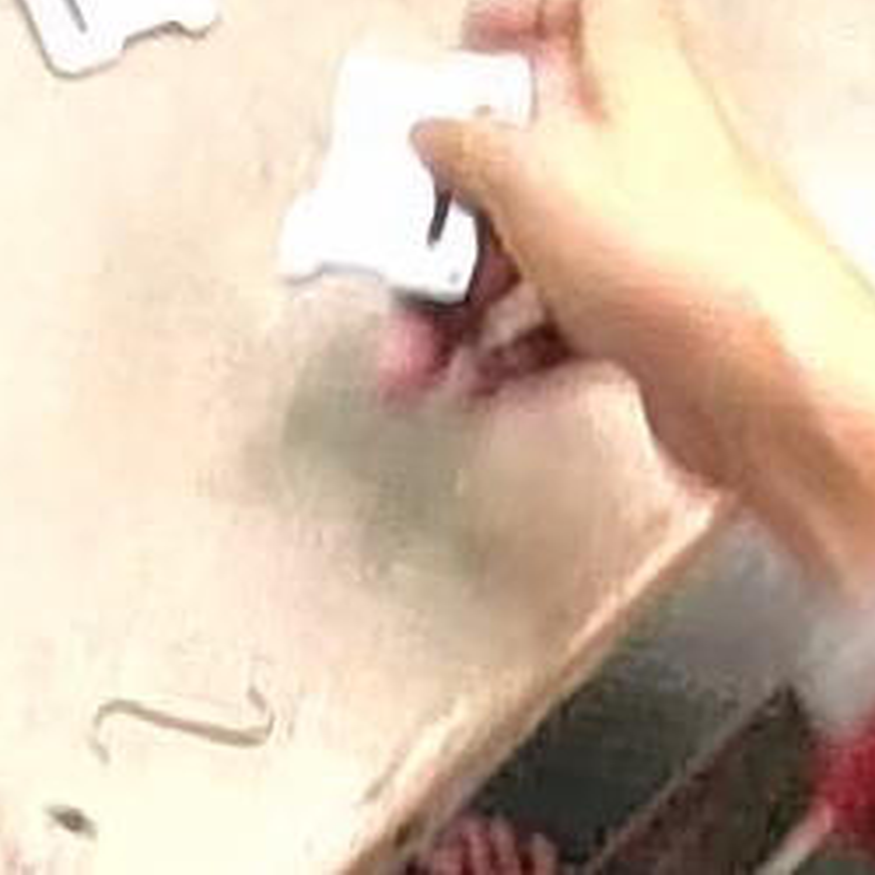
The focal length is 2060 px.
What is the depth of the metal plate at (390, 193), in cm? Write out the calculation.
Edges: (480, 51), (398, 296)
Actual size ≈ 5.3 cm
Size in the image = √((480 − 398)² + (296 − 51)²) = 258 px
Depth = focal length × actual size / size in the image = 2060 × 5.3 / 258 = 42.3 cm
